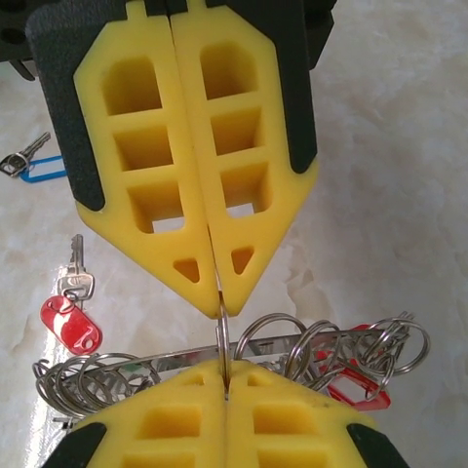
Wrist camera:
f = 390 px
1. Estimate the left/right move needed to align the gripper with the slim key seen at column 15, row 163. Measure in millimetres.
left: 177
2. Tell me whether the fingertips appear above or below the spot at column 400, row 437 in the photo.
above
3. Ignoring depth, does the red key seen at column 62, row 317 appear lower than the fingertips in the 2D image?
no
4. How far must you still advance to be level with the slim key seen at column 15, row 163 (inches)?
9.7
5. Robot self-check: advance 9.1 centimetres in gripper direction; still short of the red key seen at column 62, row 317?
yes
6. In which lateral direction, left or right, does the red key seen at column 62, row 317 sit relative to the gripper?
left
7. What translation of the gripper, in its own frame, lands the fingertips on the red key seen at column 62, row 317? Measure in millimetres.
left: 111, then down: 89, then forward: 142
